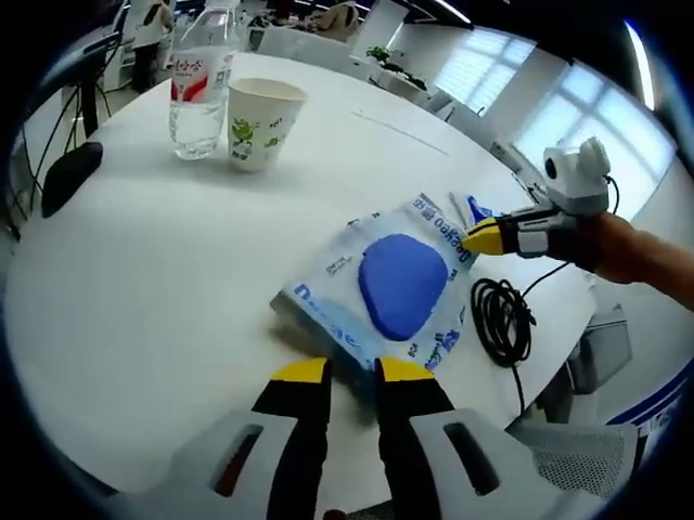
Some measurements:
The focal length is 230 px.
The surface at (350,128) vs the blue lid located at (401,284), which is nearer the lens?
The blue lid located at (401,284)

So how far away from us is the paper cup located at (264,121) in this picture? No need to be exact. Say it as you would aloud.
Fifteen centimetres

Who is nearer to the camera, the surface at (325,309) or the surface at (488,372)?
The surface at (325,309)

